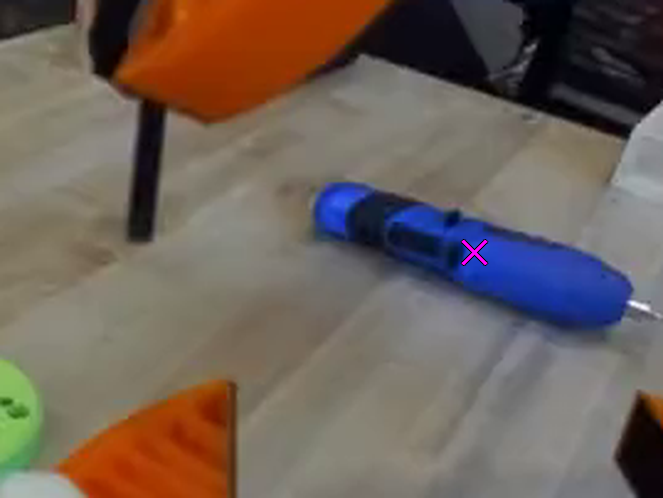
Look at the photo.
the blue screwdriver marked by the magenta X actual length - 22.1 centimeters.
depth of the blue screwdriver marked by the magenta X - 55.6 centimeters.
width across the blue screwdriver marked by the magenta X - 4.6 centimeters.
